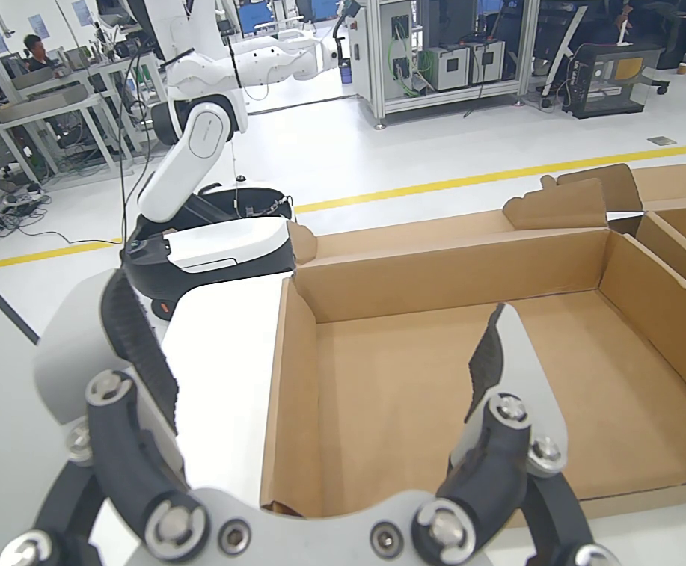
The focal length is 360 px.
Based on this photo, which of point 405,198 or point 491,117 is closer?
point 405,198

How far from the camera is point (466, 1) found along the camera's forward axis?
9.941ft

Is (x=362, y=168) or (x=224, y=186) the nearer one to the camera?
(x=224, y=186)

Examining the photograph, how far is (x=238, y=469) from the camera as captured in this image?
0.926 ft

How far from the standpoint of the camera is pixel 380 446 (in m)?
0.271

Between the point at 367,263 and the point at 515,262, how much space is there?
14.6 cm

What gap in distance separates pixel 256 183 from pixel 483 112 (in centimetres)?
220.4

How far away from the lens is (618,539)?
0.213m

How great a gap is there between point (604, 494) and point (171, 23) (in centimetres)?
122.8

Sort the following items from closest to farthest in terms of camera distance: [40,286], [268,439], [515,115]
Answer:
[268,439], [40,286], [515,115]

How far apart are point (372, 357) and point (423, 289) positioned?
8.9 cm

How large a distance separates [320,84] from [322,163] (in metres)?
2.247

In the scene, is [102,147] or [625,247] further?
[102,147]

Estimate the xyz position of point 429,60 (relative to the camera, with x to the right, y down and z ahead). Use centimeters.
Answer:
(68.8, -176.0, 286.6)

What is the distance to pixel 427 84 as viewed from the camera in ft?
9.532

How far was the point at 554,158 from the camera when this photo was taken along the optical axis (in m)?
2.239

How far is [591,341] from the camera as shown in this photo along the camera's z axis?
12.85 inches

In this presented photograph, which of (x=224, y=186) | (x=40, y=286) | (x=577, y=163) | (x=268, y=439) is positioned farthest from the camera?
(x=577, y=163)

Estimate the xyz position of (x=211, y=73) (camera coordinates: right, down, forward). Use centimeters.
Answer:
(-36.0, -57.7, 94.5)

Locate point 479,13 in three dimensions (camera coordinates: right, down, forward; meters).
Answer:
(1.322, -2.615, 3.482)

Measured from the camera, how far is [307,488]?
226 mm

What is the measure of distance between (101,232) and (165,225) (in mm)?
1277

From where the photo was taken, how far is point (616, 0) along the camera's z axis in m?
2.542
